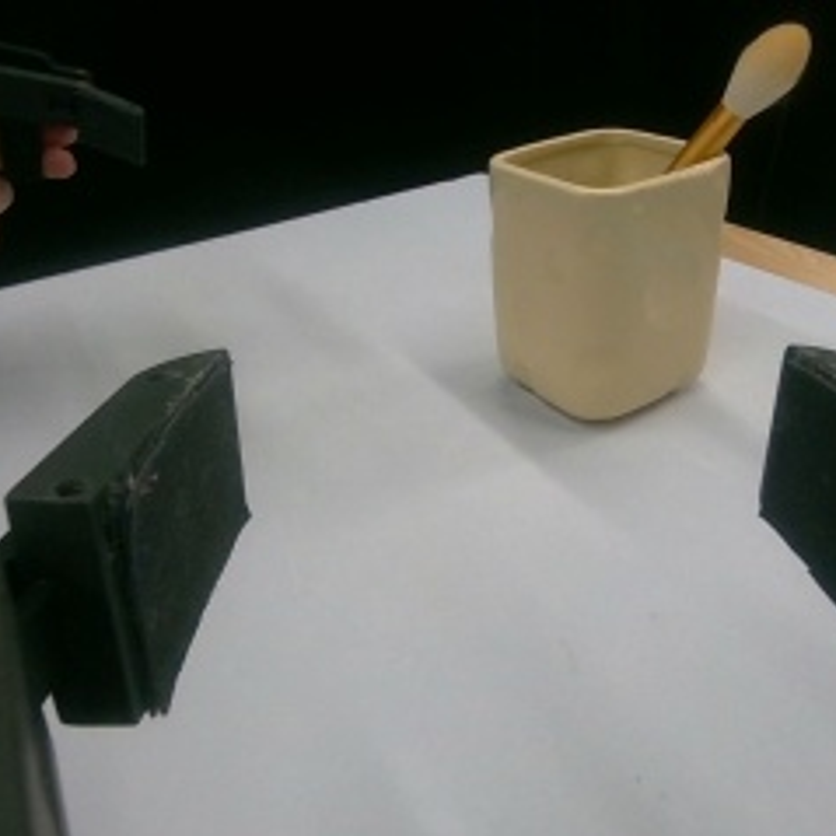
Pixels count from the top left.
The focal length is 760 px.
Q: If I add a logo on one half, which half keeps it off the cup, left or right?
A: Left
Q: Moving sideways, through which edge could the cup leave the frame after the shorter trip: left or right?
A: Right
